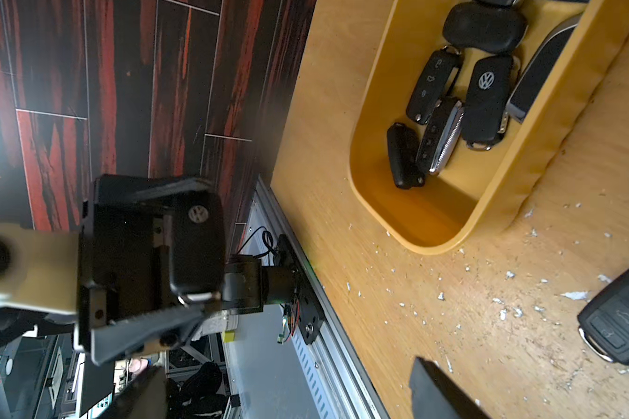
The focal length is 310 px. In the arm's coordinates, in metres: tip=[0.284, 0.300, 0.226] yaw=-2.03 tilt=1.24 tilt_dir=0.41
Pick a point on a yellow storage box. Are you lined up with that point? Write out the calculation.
Yellow storage box: pixel (506, 196)
Spot straight below the gripper: (611, 330)
Error right in the picture ~ -0.028 m
Error up in the picture ~ 0.075 m
Picture right, in the arm's axes = (cos(yaw), sin(yaw)) = (cos(-2.03), sin(-2.03)) = (-0.443, -0.896)
Picture up, in the arm's axes = (-sin(yaw), cos(yaw)) = (0.896, -0.443)
Move = error right * picture right + error up * picture up = -0.028 * (-0.443, -0.896) + 0.075 * (0.896, -0.443) = (0.080, -0.008) m
New position = tip + move = (0.284, 0.300) + (0.080, -0.008) = (0.364, 0.292) m
Length of the move = sqrt(0.080**2 + (-0.008)**2) = 0.080 m
Lined up (within 0.02 m)? 0.080 >= 0.02, so no
